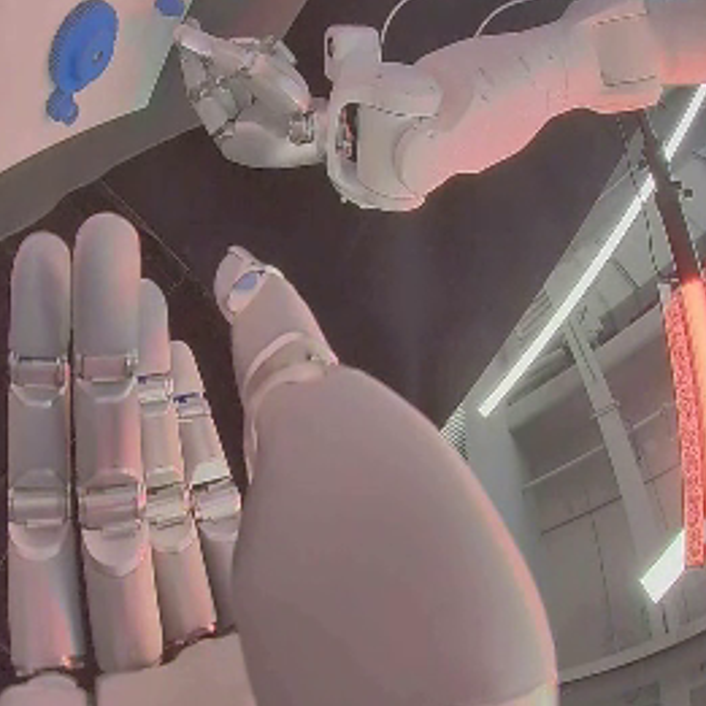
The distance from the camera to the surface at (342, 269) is 47 in.
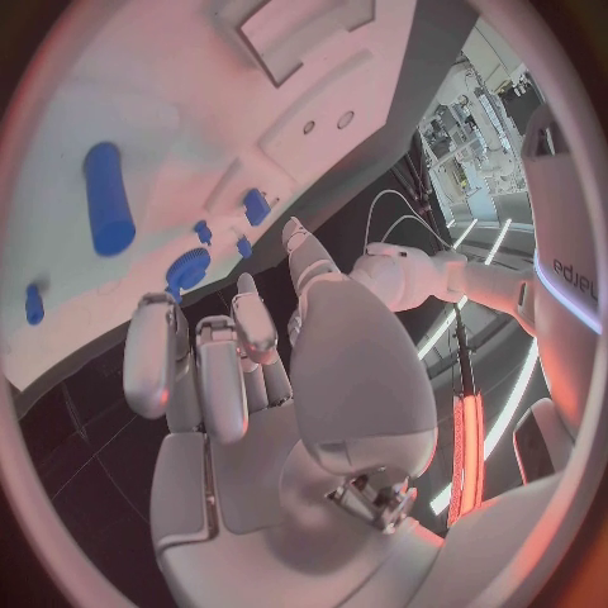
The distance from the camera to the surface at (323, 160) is 8 in.
